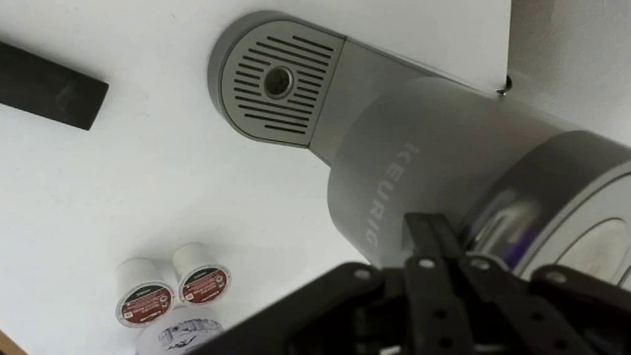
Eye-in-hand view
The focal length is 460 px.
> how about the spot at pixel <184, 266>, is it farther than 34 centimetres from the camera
Yes.
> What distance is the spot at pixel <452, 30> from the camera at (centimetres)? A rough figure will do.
About 51 centimetres from the camera.
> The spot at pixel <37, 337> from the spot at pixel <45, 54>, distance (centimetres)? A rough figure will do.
Looks like 25 centimetres.
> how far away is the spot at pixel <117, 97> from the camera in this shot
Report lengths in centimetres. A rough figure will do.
About 37 centimetres.
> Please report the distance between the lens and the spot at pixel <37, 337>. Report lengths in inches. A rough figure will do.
Somewhere near 17 inches.
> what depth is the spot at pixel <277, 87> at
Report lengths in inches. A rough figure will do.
The depth is 17 inches.
